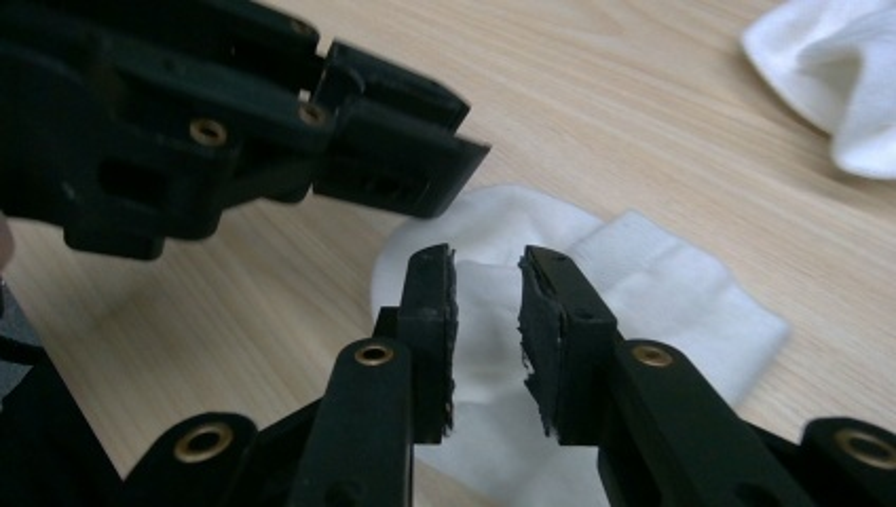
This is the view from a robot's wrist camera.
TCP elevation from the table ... 3cm.
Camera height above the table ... 14cm.
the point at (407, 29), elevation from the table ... 0cm.
